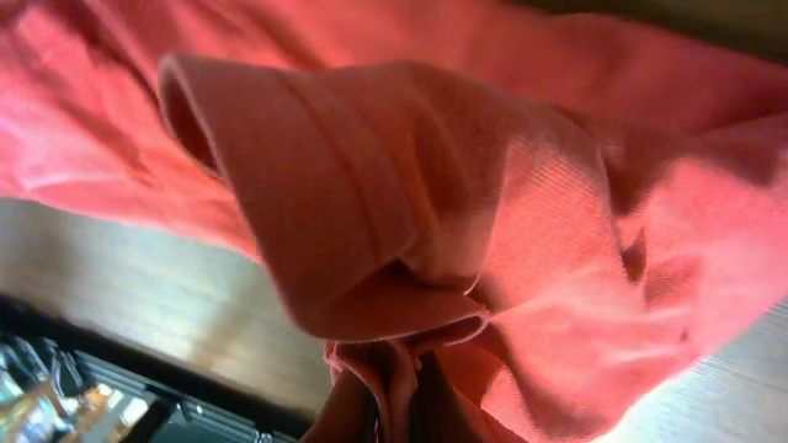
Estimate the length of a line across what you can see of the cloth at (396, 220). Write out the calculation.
Physical span ≈ 33.7 cm
Edges: (120, 220), (775, 220)
Span in pixels = 775 - 120 = 655 px
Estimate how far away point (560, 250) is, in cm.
11.7
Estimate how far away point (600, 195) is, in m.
0.111
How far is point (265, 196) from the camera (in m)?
0.070
